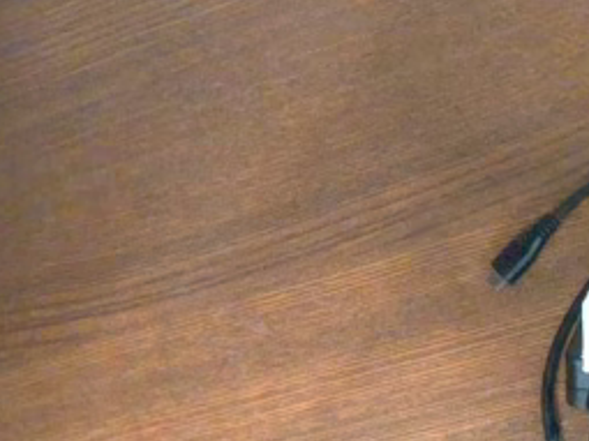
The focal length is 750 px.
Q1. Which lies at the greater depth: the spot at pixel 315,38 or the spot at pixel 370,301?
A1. spot at pixel 315,38

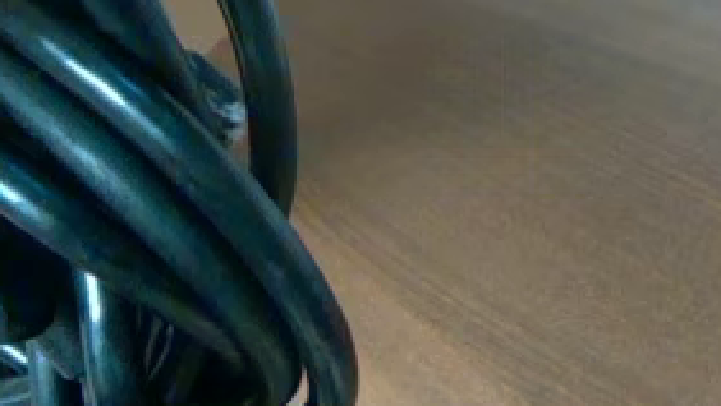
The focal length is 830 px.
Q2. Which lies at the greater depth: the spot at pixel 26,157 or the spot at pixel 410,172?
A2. spot at pixel 410,172

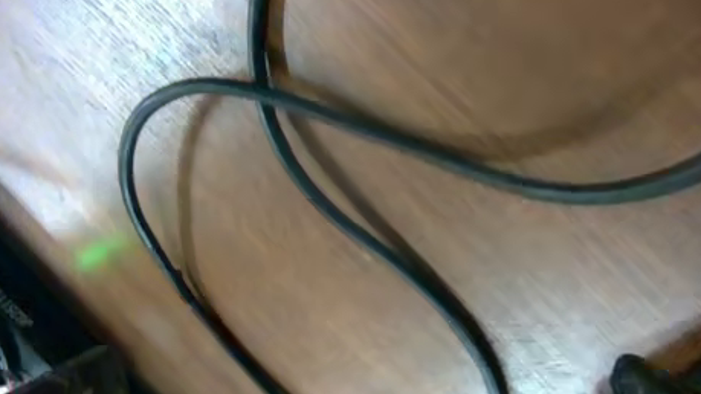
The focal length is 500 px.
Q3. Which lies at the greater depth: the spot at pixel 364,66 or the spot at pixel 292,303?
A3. spot at pixel 292,303

